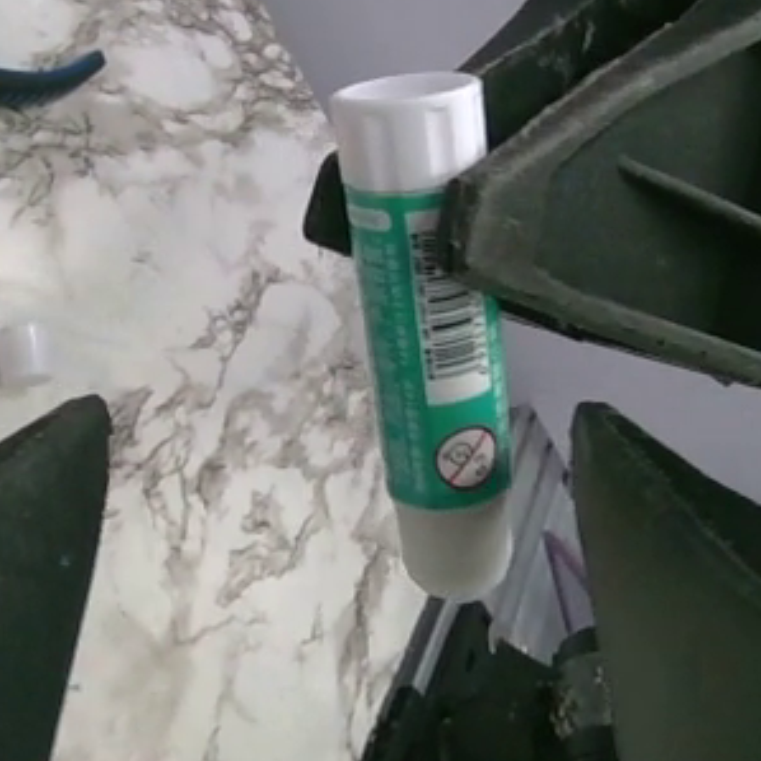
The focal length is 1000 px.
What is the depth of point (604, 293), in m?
0.147
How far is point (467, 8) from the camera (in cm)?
66.6
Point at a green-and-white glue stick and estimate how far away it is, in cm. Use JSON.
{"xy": [411, 131], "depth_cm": 12.3}
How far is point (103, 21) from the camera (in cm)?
52.1
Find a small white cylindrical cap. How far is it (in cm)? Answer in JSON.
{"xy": [21, 347], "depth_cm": 38.5}
